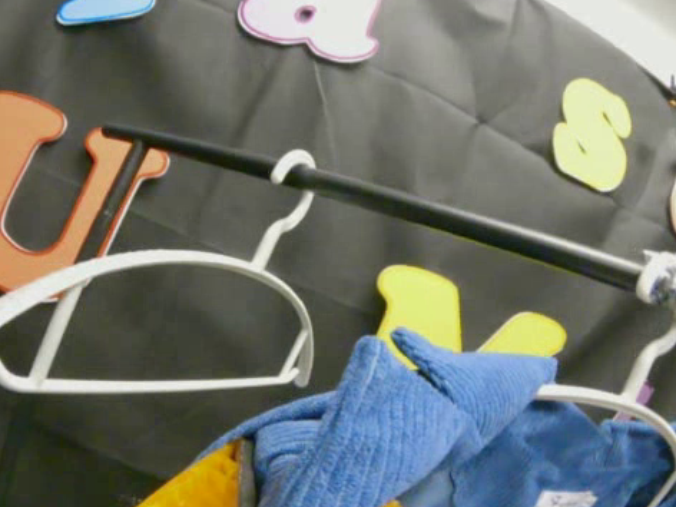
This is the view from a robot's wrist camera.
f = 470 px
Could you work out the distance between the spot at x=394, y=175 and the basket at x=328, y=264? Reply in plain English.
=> I can't spot any basket.
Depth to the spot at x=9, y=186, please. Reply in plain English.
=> 0.516 metres, roughly.
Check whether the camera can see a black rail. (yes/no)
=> yes
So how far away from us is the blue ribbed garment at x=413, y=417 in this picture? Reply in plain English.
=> Looks like 0.118 metres.
